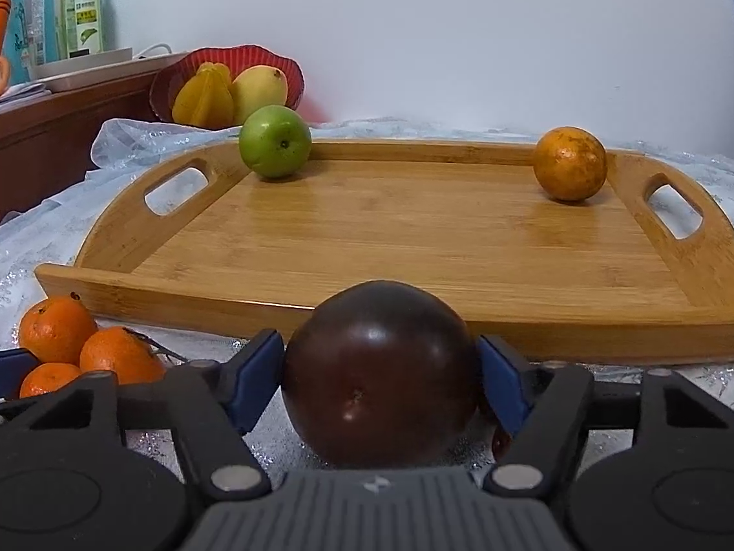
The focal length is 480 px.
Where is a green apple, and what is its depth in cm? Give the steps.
Location: (276, 141)
Edges: (248, 116), (301, 169)
Size in pixels = sqrt((301 - 248)^2 + (169 - 116)^2) = 75 px
Actual size: about 5.9 cm
Distance = focal length * actual size / size in pixels = 480 * 5.9 / 75 = 37.8 cm
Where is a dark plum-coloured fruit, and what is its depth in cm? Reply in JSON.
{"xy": [381, 373], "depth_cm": 11.2}
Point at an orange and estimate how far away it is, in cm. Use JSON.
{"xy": [570, 164], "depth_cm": 29.6}
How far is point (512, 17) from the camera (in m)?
0.65
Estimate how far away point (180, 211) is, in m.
0.31
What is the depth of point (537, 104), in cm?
69.5
